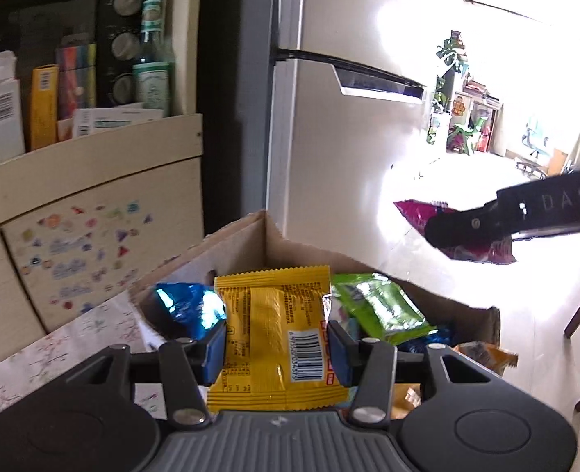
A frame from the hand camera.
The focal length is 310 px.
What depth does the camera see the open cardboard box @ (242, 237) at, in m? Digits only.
0.339

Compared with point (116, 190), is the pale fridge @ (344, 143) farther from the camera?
yes

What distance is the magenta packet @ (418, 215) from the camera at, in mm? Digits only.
138

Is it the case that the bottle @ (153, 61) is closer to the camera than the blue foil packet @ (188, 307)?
no

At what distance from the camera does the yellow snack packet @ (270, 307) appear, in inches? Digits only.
5.7

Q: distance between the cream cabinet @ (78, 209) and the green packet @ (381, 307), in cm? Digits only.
31.3

